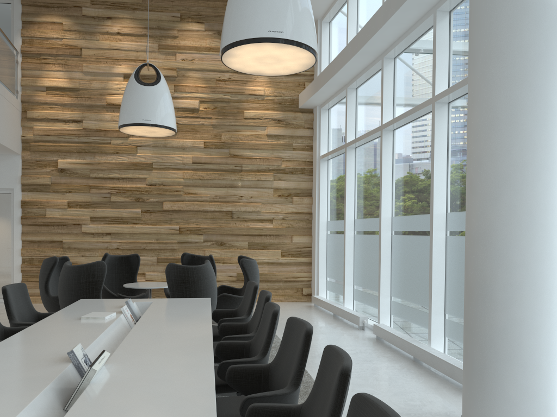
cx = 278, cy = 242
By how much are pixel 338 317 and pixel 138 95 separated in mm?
5007

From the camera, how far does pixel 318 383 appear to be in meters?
2.43

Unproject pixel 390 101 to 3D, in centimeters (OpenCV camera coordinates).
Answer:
(171, -214, 734)

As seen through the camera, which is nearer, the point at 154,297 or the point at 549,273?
the point at 549,273

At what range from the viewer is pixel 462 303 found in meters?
5.46

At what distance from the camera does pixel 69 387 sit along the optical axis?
270cm

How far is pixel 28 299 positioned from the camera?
5225mm

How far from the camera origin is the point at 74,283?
605 cm

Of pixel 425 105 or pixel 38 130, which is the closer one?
pixel 425 105

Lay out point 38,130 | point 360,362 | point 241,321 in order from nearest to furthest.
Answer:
point 241,321, point 360,362, point 38,130

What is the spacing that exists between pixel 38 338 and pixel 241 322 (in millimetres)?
2118

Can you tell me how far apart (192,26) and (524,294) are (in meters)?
9.30

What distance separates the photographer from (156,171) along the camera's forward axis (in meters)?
10.3

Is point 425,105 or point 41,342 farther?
point 425,105

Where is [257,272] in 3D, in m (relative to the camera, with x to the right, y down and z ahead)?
(-0.34, 0.49, 7.61)

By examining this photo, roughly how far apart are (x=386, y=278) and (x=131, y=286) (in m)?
3.87

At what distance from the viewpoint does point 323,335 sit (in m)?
7.26

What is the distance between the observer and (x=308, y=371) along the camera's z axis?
211 inches

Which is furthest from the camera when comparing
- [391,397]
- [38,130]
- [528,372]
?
[38,130]

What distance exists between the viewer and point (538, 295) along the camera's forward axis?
3338 mm

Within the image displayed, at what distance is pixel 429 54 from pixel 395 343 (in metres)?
3.80

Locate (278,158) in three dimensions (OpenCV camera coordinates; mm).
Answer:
(6, -1822, 10563)

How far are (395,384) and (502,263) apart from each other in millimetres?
2046
